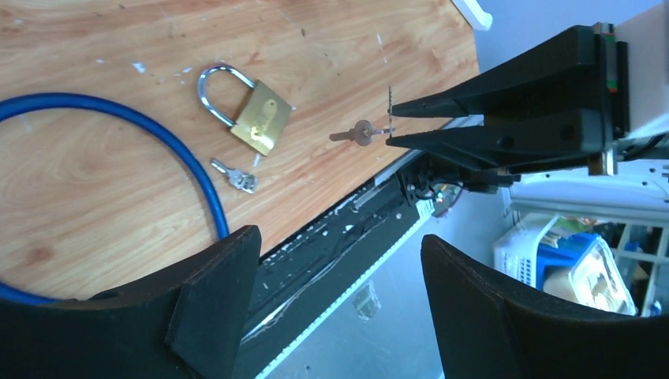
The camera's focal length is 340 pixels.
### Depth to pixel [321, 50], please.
Roughly 43.1 centimeters.

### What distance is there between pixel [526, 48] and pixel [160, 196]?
Somewhere around 73.3 centimeters.

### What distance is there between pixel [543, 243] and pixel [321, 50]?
The distance is about 74.9 centimeters.

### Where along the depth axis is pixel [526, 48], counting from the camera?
Its depth is about 69.5 centimeters.

